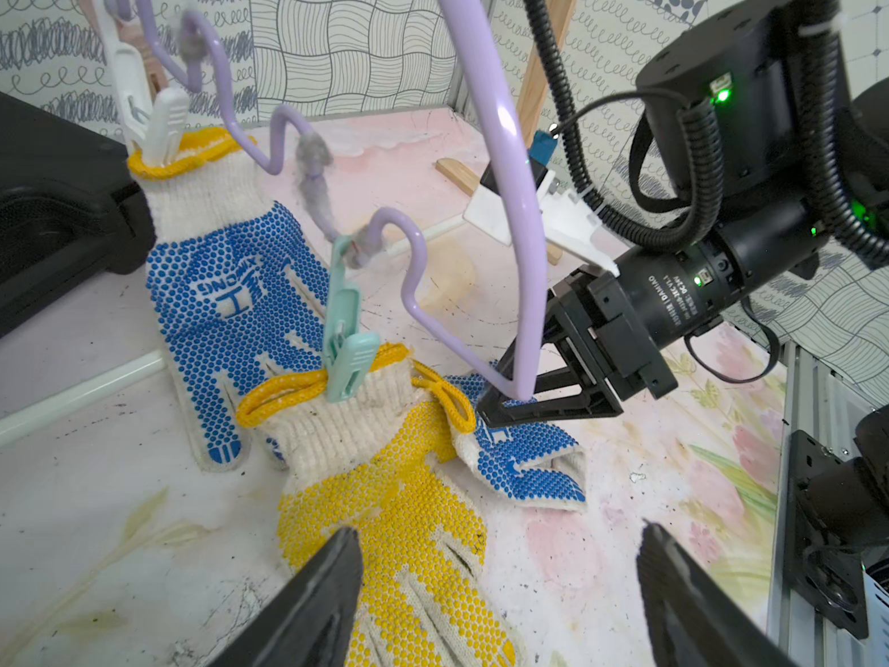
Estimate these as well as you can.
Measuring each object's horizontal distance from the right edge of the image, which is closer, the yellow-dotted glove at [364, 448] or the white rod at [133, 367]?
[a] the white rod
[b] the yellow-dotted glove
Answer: [b]
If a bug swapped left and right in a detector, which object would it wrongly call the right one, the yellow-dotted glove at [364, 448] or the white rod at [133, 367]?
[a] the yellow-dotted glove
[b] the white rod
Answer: [b]
